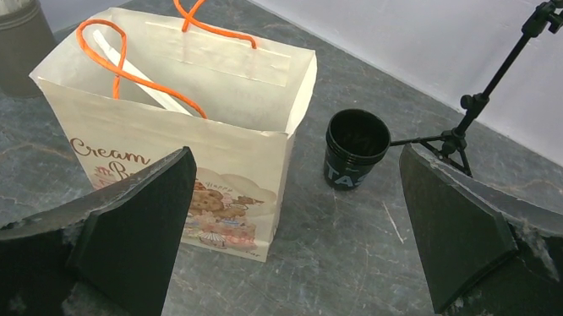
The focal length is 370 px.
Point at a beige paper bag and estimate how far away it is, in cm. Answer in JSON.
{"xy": [248, 84], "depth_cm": 40.5}
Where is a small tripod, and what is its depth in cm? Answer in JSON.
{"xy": [545, 15], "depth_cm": 42.3}
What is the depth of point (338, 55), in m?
0.81
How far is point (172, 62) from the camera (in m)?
0.40
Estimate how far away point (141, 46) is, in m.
0.39
